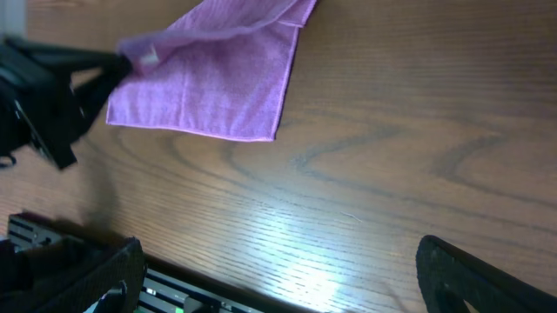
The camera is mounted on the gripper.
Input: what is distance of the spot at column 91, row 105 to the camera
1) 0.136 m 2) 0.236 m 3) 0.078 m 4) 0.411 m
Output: 2) 0.236 m
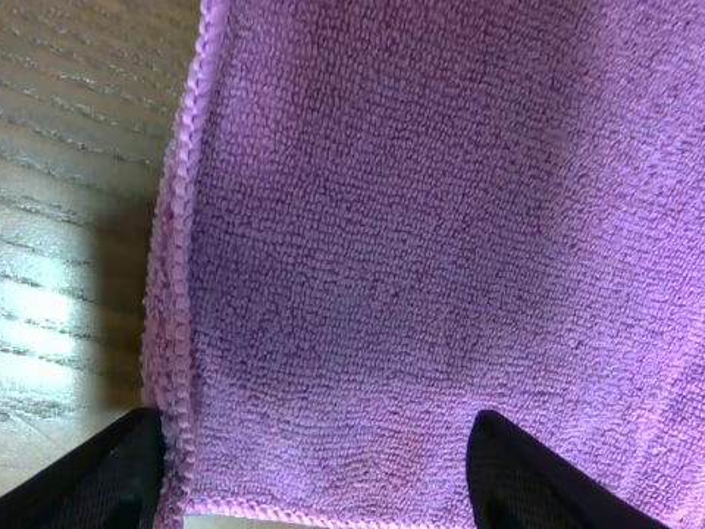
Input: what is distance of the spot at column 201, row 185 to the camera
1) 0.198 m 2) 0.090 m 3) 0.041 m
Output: 2) 0.090 m
